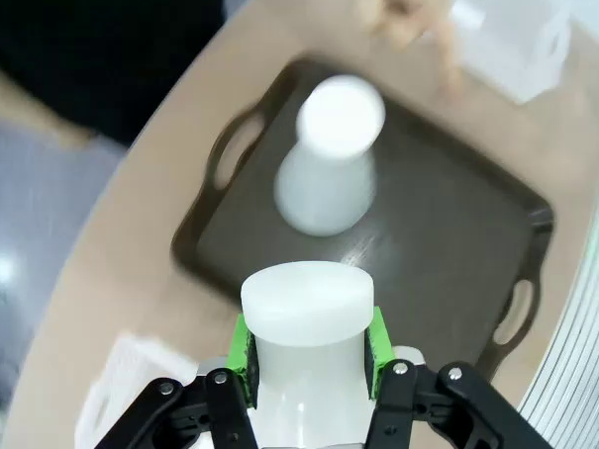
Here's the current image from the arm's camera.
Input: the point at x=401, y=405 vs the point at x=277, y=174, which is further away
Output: the point at x=277, y=174
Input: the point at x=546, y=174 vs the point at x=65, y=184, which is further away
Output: the point at x=65, y=184
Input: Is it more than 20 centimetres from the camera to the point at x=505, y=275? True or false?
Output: true
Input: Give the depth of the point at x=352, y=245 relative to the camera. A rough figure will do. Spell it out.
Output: thirty-eight centimetres
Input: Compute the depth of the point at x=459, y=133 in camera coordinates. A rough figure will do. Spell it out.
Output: forty-one centimetres
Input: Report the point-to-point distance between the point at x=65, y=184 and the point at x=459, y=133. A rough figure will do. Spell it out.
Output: one hundred forty-five centimetres
